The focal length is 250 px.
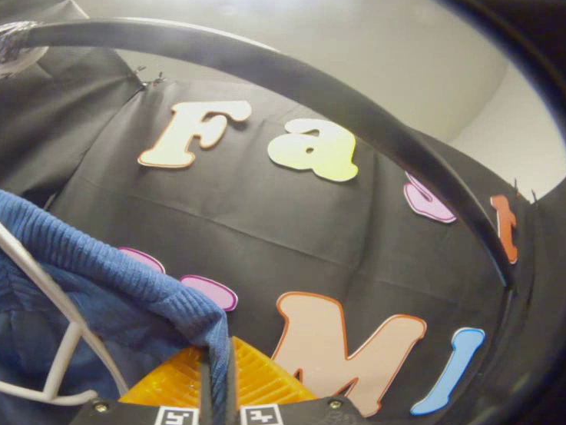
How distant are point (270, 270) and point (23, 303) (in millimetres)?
423

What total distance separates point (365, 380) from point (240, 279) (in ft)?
1.19

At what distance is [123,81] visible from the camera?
727mm

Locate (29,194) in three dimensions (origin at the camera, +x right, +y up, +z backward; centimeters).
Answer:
(-69.5, 9.1, -40.5)

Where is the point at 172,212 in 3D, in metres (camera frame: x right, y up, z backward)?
(-0.254, 0.003, -0.523)

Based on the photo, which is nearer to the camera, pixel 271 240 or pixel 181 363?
pixel 181 363

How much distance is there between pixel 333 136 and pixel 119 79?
872 mm

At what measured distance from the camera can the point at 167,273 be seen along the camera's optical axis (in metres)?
0.45

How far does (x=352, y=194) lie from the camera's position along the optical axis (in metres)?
0.58

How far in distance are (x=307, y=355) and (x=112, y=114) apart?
3.474 ft

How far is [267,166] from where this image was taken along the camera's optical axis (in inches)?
24.14

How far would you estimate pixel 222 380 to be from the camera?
0.09 m

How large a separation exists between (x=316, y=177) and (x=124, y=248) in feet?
1.65

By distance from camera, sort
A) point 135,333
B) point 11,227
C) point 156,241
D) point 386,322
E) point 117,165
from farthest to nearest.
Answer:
point 117,165 > point 156,241 > point 386,322 > point 135,333 > point 11,227

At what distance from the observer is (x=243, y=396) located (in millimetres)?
71

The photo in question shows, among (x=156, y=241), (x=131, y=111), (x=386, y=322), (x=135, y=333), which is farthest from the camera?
(x=131, y=111)

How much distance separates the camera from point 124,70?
27.99 inches

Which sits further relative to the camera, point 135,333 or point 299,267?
point 299,267

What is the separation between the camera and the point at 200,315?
0.12m

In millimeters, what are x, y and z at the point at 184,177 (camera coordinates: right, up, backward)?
(-243, 104, -576)

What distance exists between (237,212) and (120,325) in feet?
1.43

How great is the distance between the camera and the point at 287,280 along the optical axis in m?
0.46

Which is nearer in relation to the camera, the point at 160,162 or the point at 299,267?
the point at 299,267
